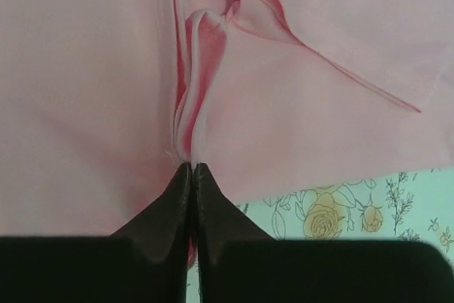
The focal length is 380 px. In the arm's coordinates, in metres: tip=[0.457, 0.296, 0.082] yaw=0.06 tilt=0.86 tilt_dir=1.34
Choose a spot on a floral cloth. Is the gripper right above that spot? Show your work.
Floral cloth: at (451, 209)
Spot straight below the gripper: (160, 150)
Offset right in the picture ≈ 0.215 m
Offset up in the picture ≈ -0.053 m
Picture right, in the arm's axes = (cos(yaw), sin(yaw)) = (cos(0.06), sin(0.06)) = (0.998, 0.060)
Picture up, in the arm's axes = (-sin(yaw), cos(yaw)) = (-0.060, 0.998)
Move = offset right * picture right + offset up * picture up = 0.215 * (0.998, 0.060) + (-0.053) * (-0.060, 0.998) = (0.218, -0.040) m
Target = tip + move = (0.457, 0.296) + (0.218, -0.040) = (0.675, 0.256) m
Distance to move = sqrt(0.218^2 + (-0.040)^2) = 0.222 m
Lined up (within 0.02 m)? 0.222 >= 0.02, so no
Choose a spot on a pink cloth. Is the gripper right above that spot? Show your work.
Pink cloth: at (317, 49)
Spot straight below the gripper: (160, 150)
Offset right in the picture ≈ 0.095 m
Offset up in the picture ≈ 0.056 m
Picture right, in the arm's axes = (cos(yaw), sin(yaw)) = (cos(0.06), sin(0.06)) = (0.998, 0.060)
Picture up, in the arm's axes = (-sin(yaw), cos(yaw)) = (-0.060, 0.998)
Move = offset right * picture right + offset up * picture up = 0.095 * (0.998, 0.060) + 0.056 * (-0.060, 0.998) = (0.091, 0.062) m
Target = tip + move = (0.457, 0.296) + (0.091, 0.062) = (0.548, 0.358) m
Distance to move = sqrt(0.091^2 + 0.062^2) = 0.110 m
Lined up (within 0.02 m)? 0.110 >= 0.02, so no
